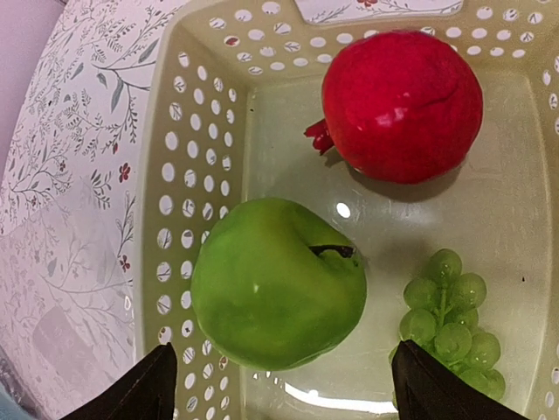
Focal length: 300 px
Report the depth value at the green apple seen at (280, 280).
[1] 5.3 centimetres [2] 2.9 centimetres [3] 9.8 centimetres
3
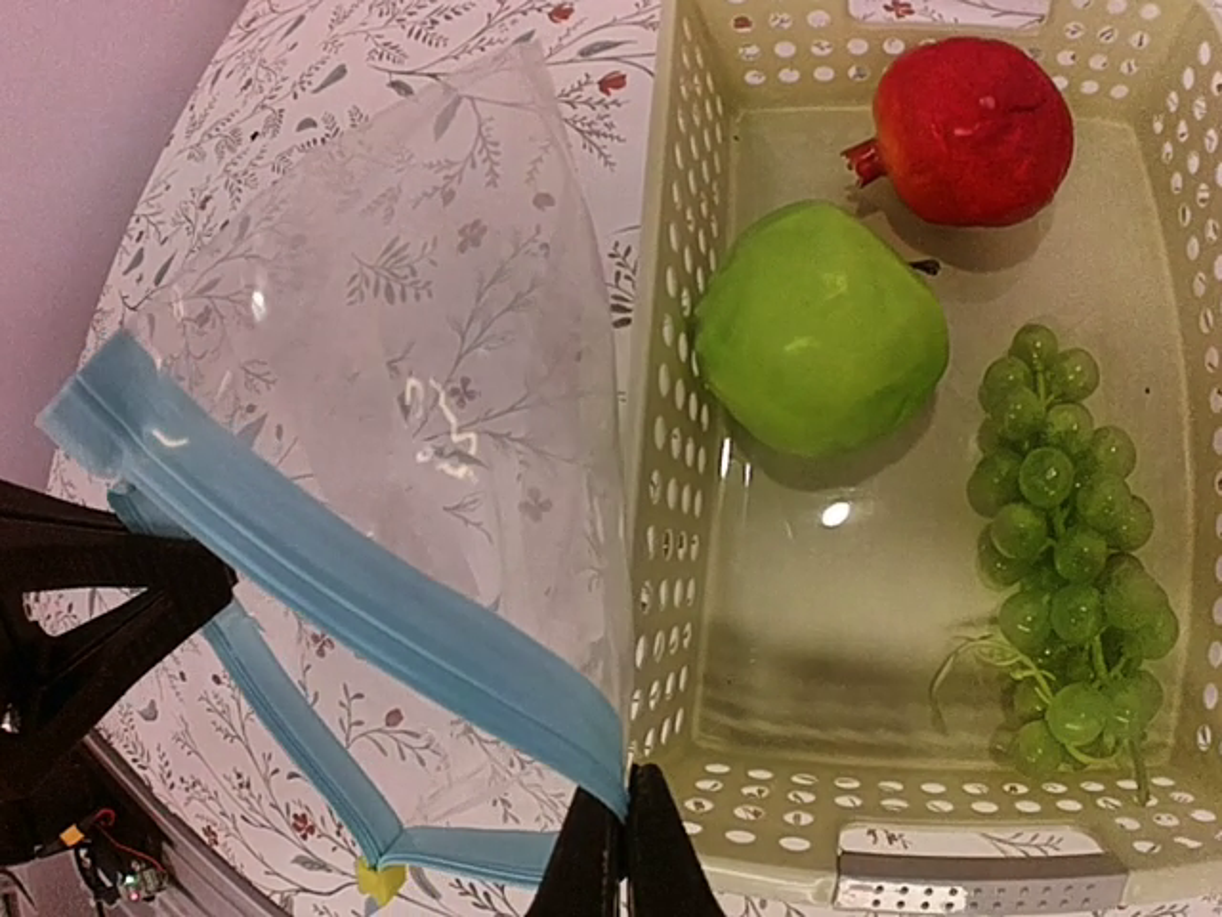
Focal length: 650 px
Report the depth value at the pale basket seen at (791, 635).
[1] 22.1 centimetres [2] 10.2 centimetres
1
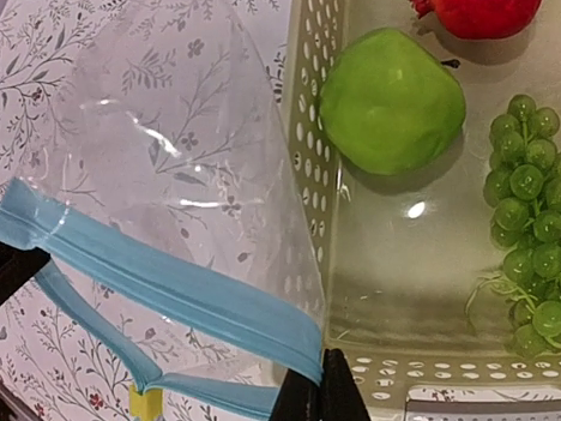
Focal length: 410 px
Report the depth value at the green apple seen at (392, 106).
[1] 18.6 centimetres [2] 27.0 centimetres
1
